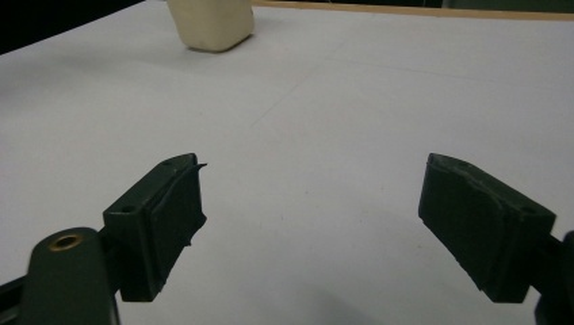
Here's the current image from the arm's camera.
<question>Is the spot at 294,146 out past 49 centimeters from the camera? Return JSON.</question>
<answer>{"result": false}</answer>
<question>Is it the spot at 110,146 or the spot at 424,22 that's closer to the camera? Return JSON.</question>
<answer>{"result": "spot at 110,146"}</answer>
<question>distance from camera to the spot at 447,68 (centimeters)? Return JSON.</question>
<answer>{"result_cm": 26.7}</answer>
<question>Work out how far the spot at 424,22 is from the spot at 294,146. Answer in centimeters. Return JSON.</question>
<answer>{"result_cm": 26.7}</answer>
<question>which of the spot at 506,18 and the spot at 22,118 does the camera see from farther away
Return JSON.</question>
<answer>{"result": "spot at 506,18"}</answer>
